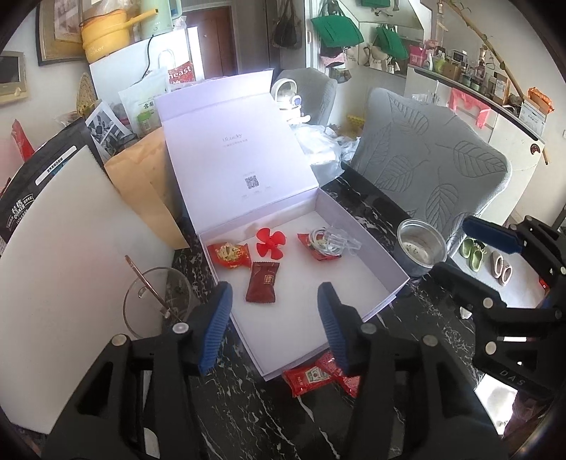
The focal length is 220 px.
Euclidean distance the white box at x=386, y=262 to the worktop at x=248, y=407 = 0.272 m
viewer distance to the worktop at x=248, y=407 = 0.198 m
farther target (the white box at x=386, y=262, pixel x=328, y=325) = the white box at x=386, y=262
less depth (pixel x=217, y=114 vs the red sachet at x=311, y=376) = the red sachet at x=311, y=376
